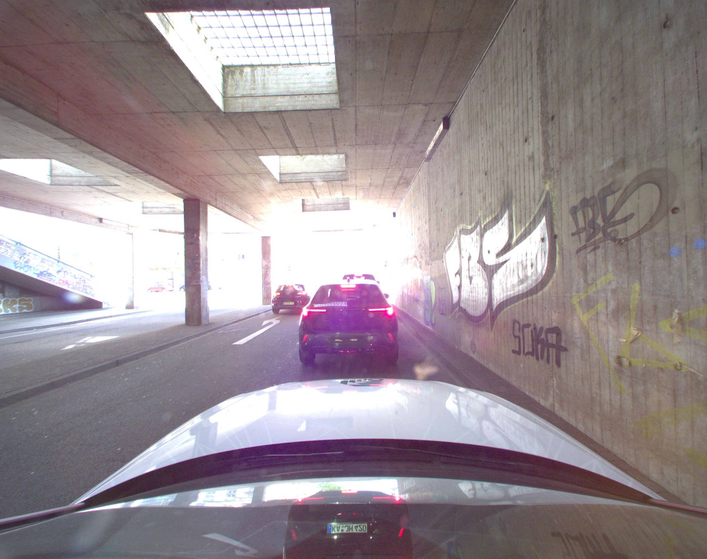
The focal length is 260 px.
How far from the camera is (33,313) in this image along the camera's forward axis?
13.2 m

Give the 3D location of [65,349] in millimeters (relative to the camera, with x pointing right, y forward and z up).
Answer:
(-6786, 6116, -1633)

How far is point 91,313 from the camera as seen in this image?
45.0 feet

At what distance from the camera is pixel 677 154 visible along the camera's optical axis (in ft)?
5.52

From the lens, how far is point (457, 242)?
17.8 ft

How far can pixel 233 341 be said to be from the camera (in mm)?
6668

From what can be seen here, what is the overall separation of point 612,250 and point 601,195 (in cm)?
47

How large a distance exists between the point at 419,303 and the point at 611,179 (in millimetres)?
6827

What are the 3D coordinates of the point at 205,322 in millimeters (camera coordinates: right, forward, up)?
(-5061, 8775, -1455)

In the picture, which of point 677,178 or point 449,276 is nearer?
point 677,178

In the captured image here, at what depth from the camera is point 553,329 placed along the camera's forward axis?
9.10ft

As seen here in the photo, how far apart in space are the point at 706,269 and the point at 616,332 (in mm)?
710

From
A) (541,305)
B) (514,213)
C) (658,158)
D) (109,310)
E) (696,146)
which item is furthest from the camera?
(109,310)

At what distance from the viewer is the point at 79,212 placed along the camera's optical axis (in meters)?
12.4

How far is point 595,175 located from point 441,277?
13.9 feet

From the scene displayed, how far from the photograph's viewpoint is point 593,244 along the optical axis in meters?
2.29

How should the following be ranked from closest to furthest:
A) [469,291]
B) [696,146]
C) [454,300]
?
1. [696,146]
2. [469,291]
3. [454,300]

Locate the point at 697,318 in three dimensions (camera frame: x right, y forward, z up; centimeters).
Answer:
(205, 160, -24)

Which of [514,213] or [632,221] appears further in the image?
[514,213]

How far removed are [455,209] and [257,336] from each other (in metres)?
5.85

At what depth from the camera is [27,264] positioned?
39.4ft

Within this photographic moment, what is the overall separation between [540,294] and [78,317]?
17.6 metres

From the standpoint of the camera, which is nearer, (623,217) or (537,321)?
(623,217)
